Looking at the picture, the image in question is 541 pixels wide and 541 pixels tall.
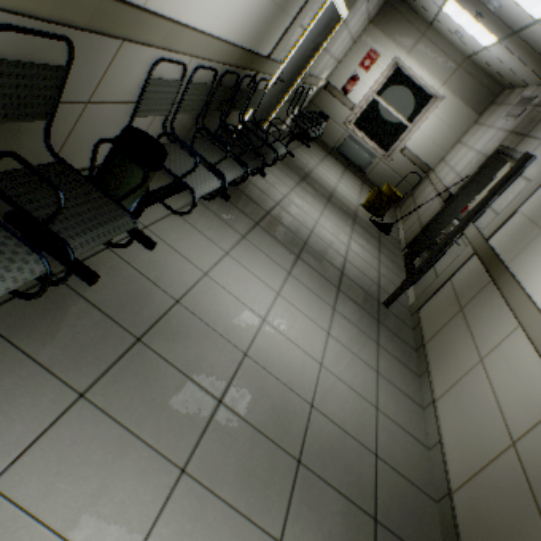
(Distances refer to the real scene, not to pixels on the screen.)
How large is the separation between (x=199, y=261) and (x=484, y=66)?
28.0 ft

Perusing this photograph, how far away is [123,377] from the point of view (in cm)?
228

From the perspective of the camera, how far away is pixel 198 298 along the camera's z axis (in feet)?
10.4

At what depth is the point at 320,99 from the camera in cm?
1101

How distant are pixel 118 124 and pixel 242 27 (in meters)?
1.40

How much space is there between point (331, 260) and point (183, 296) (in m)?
2.66

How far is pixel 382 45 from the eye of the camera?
10411mm

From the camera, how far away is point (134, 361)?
239 cm

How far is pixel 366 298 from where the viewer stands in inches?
205

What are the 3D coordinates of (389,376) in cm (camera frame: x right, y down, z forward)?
(97, 85, 405)

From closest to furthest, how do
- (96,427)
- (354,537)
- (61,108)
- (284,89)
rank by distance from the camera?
1. (96,427)
2. (354,537)
3. (61,108)
4. (284,89)

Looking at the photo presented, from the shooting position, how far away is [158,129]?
396 centimetres

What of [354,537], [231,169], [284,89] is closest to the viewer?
[354,537]

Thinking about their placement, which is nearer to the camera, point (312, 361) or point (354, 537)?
point (354, 537)

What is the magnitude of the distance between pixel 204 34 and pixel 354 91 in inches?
324

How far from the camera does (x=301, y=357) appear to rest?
340cm

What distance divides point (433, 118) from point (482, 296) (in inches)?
286

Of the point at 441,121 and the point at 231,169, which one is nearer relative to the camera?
the point at 231,169

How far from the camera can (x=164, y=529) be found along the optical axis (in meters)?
1.84

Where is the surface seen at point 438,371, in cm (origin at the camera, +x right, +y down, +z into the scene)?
(144, 86, 425)

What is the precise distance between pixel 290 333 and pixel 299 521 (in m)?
1.46

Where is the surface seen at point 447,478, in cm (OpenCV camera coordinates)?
(113, 131, 316)
